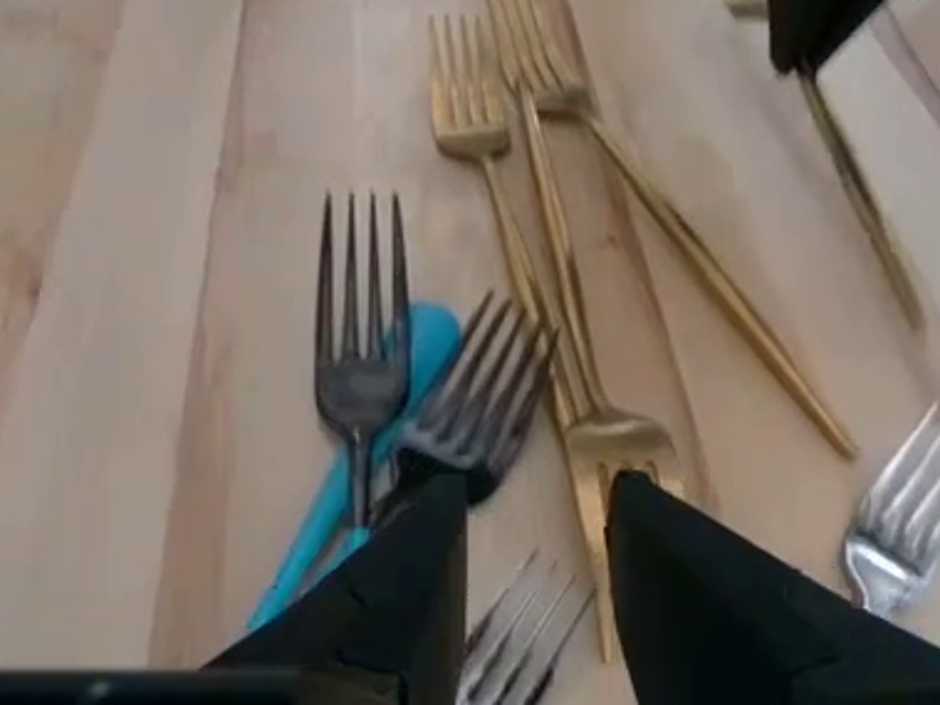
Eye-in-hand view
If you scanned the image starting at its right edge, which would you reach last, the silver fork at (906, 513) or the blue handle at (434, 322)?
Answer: the blue handle
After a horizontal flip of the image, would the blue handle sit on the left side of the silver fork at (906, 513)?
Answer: no
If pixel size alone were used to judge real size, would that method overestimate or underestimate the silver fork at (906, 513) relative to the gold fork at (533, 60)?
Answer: overestimate
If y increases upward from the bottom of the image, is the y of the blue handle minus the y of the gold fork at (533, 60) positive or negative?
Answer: negative
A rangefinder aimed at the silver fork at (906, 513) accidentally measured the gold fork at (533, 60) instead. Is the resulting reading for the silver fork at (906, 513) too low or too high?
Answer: too high
